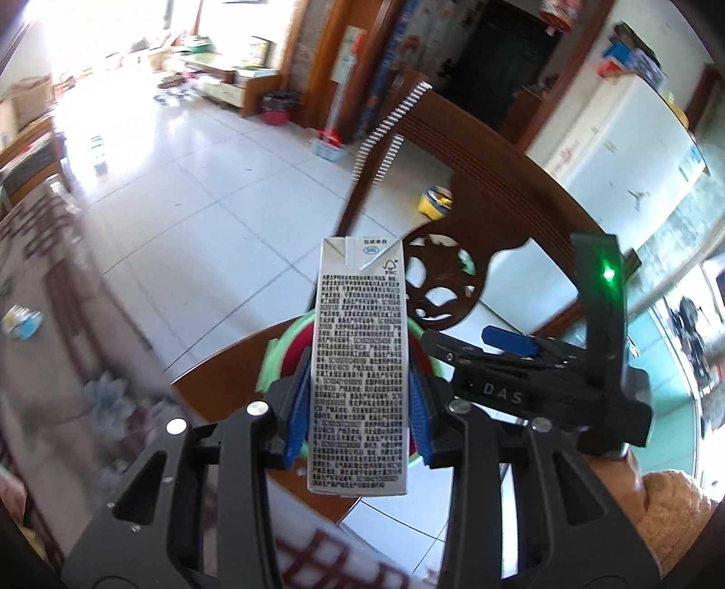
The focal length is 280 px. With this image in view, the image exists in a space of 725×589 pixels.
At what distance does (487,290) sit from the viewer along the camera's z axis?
1.442 metres

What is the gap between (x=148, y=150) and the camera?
4.593ft

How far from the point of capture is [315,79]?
1685 millimetres

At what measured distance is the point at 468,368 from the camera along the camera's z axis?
0.427 feet

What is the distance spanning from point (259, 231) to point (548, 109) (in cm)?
173.9

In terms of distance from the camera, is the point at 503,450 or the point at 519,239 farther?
the point at 519,239

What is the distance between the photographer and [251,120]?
6.319 ft

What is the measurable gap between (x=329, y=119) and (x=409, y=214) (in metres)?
0.859

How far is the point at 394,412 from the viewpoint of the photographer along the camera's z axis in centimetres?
9.5

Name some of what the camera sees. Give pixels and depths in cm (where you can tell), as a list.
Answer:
- bin (295,358)
- grey drink carton (360,363): 10.1 cm

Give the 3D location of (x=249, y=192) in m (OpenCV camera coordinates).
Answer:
(-0.623, -0.520, 1.427)

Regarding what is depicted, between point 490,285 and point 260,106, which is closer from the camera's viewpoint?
point 490,285

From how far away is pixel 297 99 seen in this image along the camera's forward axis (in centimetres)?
190.6

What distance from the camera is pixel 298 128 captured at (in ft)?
6.617

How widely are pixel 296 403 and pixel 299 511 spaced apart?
18.0 cm

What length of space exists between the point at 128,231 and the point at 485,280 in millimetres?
1529

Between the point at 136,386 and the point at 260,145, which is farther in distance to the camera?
the point at 260,145

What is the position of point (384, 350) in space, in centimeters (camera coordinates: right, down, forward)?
(0.9, 2.5, 10.2)
